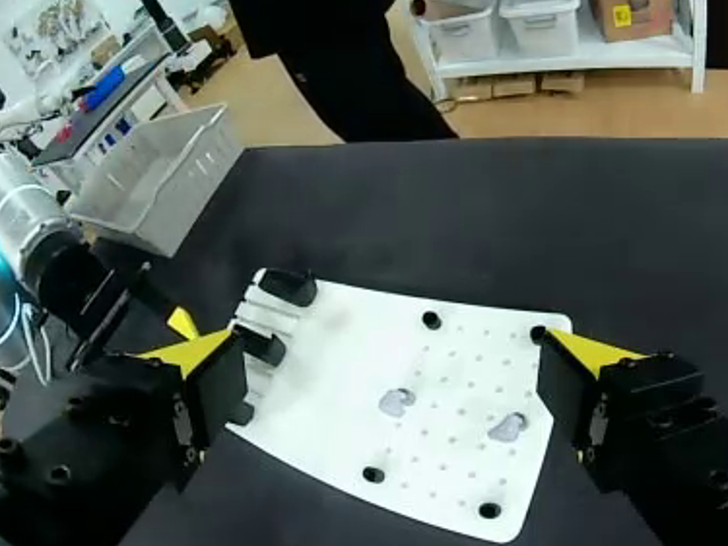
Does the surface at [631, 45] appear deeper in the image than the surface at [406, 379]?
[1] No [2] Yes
2
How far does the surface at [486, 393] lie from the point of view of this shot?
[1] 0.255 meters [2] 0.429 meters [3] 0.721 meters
1
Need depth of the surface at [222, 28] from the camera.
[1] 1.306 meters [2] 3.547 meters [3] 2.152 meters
2
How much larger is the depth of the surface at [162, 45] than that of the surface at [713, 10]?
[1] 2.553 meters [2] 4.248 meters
1
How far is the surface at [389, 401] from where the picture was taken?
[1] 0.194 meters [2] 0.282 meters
2
